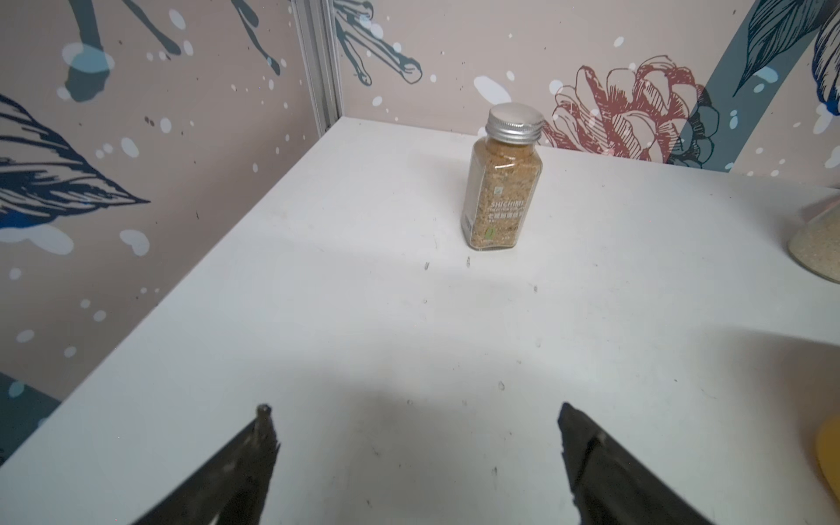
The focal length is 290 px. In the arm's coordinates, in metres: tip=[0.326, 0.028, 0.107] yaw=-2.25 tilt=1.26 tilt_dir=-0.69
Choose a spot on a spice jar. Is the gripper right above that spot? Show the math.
Spice jar: pixel (501, 181)
Where the gripper would land: (410, 487)
Gap right in the image ≈ 0.067 m
Gap up in the image ≈ 0.175 m
Image right, in the arm's axes = (cos(yaw), sin(yaw)) = (cos(-2.25), sin(-2.25)) = (-0.628, -0.778)
Image up, in the arm's axes = (-sin(yaw), cos(yaw)) = (0.778, -0.628)
Move = gap right × image right + gap up × image up = 0.067 × (-0.628, -0.778) + 0.175 × (0.778, -0.628) = (0.094, -0.162) m
Goal = tip + move = (0.326, 0.028) + (0.094, -0.162) = (0.420, -0.134) m
Length of the move = √(0.094² + (-0.162)²) = 0.187 m
Lined up (within 0.02 m)? 0.187 ≥ 0.02, so no
